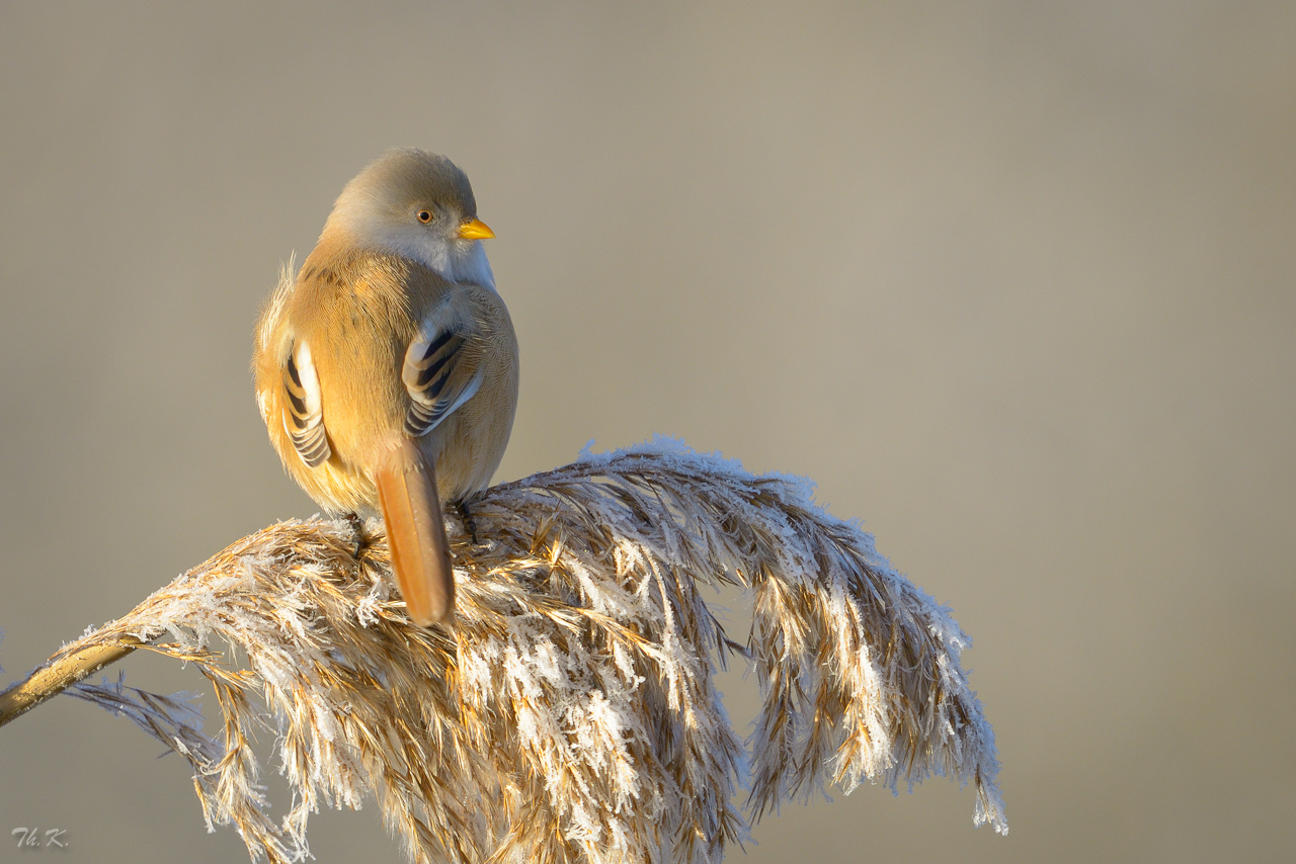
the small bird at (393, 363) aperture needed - 69mm
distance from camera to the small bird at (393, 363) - 361mm
